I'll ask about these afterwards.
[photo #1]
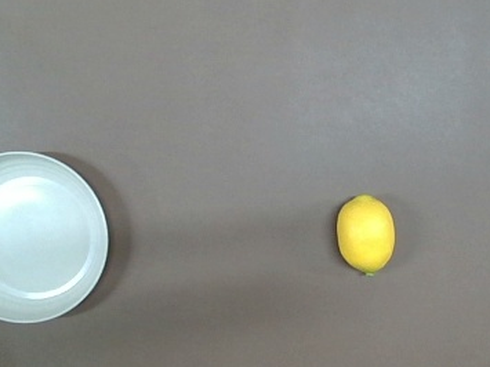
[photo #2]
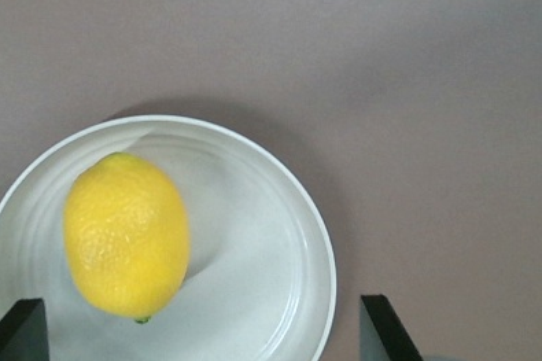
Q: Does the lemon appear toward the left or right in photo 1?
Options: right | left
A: right
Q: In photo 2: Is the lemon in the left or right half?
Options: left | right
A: left
